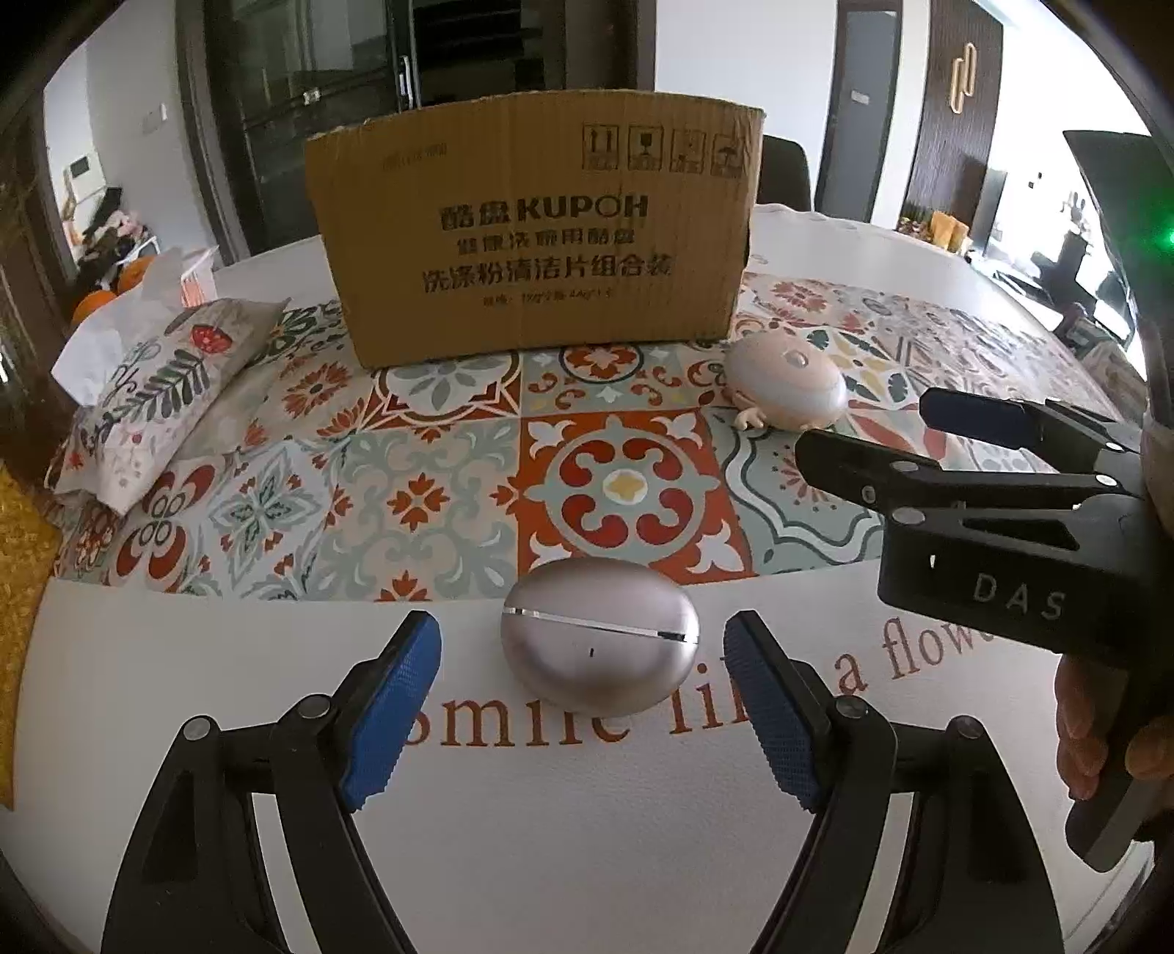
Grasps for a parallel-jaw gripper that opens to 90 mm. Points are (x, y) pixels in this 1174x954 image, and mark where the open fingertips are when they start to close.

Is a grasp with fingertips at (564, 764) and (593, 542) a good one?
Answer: Yes

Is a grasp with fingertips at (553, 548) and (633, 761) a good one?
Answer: Yes

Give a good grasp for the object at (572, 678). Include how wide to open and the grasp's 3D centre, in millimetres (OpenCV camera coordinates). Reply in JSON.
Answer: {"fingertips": [[477, 634], [721, 649]], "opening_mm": 84, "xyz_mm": [6, 49, 146]}

